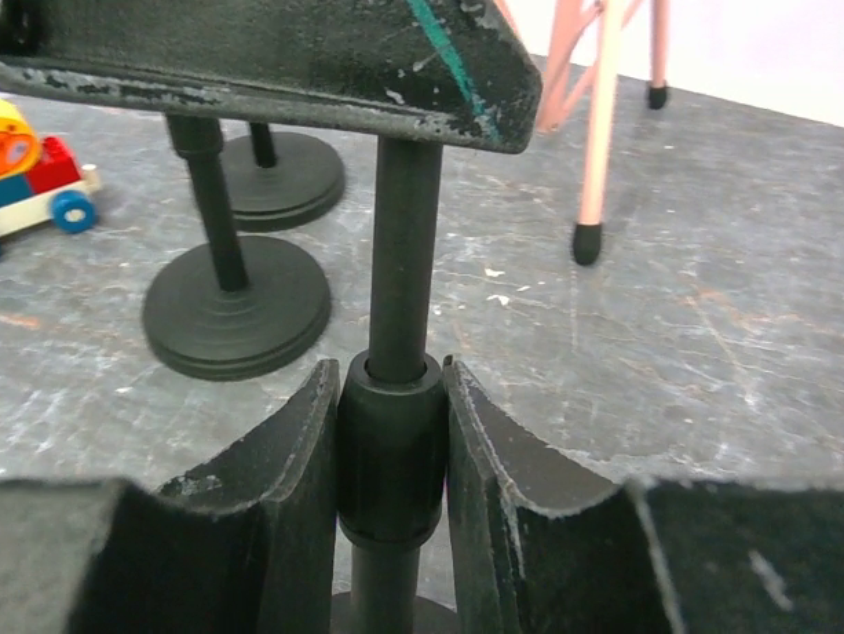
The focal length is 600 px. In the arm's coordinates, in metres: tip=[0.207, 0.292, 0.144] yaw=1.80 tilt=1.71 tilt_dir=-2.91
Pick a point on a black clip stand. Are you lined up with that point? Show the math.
Black clip stand: pixel (288, 178)
Where the gripper would land, going straight down: (392, 590)
Gap right in the image ≈ -0.078 m
Gap up in the image ≈ 0.276 m
Image right, in the arm's axes = (cos(yaw), sin(yaw)) = (cos(1.80), sin(1.80)) = (-0.227, 0.974)
Image up, in the arm's axes = (-sin(yaw), cos(yaw)) = (-0.974, -0.227)
Move = gap right × image right + gap up × image up = -0.078 × (-0.227, 0.974) + 0.276 × (-0.974, -0.227) = (-0.251, -0.139) m
Goal = tip + move = (0.207, 0.292) + (-0.251, -0.139) = (-0.044, 0.153) m
Length of the move = √((-0.251)² + (-0.139)²) = 0.287 m
Lined up (within 0.02 m)? 0.287 ≥ 0.02, so no
